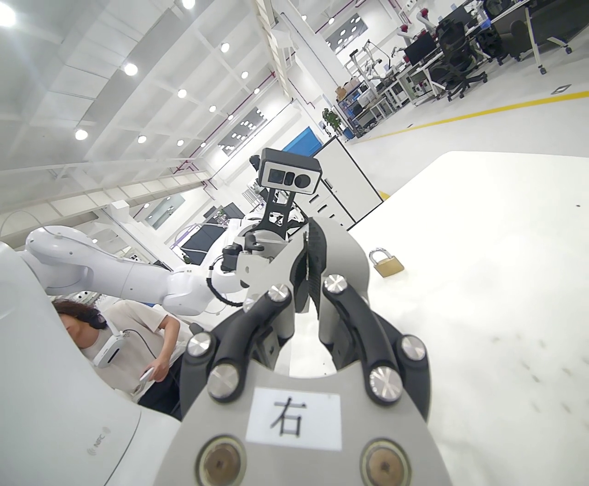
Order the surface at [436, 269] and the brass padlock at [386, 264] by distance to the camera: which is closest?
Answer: The surface at [436, 269]
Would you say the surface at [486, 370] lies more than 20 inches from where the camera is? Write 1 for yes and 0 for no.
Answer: 0
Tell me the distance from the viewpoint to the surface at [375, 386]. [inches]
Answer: About 2.5 inches
